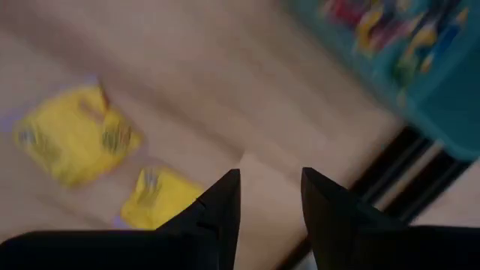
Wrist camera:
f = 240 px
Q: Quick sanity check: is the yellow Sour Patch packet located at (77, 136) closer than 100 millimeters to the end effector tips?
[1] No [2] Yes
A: [1]
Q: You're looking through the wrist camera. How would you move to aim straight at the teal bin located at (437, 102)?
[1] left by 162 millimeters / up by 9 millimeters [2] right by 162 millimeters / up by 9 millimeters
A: [2]
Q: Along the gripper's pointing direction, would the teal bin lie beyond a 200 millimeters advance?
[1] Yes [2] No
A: [2]
